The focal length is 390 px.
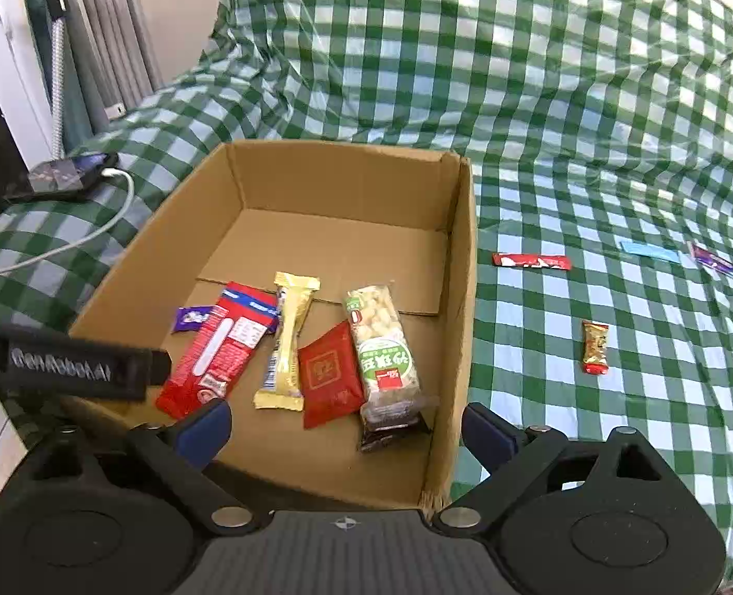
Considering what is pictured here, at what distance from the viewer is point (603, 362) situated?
336mm

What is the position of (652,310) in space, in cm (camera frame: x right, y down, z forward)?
(36.1, 1.2, 39.1)

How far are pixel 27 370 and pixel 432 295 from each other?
0.340 m

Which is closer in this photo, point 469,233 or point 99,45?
point 469,233

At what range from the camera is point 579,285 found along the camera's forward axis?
1.384ft

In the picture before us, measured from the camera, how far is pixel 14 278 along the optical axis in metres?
0.248

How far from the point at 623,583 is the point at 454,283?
30.1cm

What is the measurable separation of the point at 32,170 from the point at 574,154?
81.0 cm

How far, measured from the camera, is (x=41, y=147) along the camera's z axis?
74.7 centimetres

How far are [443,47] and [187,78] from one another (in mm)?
427

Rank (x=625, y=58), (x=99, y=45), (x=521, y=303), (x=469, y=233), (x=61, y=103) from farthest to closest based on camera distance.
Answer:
1. (x=99, y=45)
2. (x=61, y=103)
3. (x=625, y=58)
4. (x=521, y=303)
5. (x=469, y=233)

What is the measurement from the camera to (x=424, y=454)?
274 mm

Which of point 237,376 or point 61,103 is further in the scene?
point 61,103

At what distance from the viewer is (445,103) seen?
1.934ft

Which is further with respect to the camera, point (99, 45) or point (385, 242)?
point (99, 45)

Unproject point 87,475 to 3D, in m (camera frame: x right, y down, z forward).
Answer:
(-0.056, 0.035, 0.057)

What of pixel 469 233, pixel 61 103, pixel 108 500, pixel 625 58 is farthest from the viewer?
pixel 61 103

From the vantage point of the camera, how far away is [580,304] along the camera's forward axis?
403 millimetres

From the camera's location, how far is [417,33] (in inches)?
20.94

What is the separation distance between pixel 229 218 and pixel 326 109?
0.306 m

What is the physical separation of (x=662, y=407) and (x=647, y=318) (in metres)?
0.123

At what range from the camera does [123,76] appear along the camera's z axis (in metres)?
0.721

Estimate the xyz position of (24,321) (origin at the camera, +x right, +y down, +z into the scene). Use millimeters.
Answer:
(-303, 17, 244)
